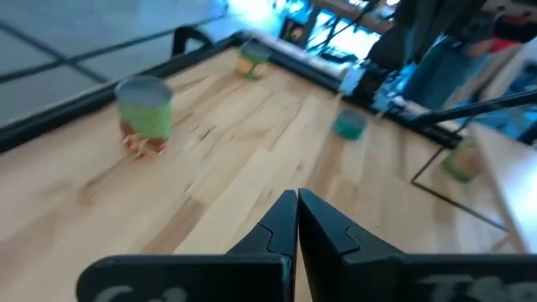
> What would the small can @ (x=144, y=93) measure tip to tip?
101 millimetres
> What is the depth value of the small can @ (x=144, y=93)?
333 millimetres
